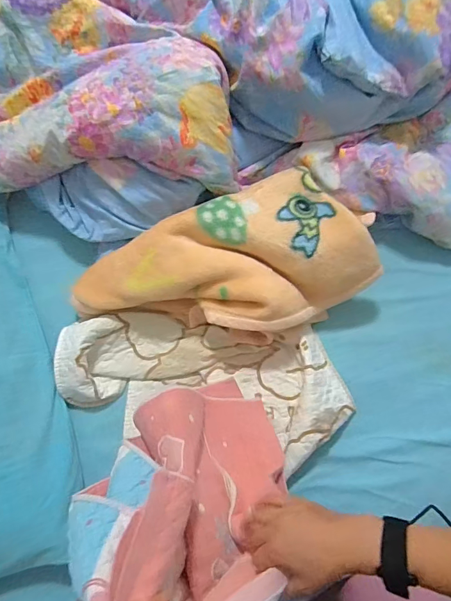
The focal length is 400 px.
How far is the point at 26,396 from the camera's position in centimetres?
69.7

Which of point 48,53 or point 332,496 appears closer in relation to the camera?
point 332,496

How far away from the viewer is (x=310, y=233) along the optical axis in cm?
68.6

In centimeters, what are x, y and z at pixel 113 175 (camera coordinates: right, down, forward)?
(-20.0, -22.1, 74.5)

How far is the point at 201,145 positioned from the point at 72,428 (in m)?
0.543

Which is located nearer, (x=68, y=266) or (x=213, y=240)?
(x=213, y=240)

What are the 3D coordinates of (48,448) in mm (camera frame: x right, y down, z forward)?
(-303, 256, 685)

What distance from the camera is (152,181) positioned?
73.6cm

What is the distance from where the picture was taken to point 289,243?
2.256 ft

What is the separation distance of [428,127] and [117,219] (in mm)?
660

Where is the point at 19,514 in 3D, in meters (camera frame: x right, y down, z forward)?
(-0.334, 0.349, 0.642)

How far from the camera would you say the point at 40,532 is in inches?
25.23

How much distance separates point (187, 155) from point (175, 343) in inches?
13.06

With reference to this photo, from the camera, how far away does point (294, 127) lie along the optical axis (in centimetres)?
74.4

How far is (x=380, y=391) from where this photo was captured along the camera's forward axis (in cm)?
73.4

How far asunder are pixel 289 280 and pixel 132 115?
374mm

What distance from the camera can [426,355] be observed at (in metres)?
0.774

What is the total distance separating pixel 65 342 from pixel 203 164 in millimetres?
402

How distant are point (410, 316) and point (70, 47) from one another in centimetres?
82.3

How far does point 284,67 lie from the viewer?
0.685m

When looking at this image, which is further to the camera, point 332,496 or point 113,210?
point 113,210
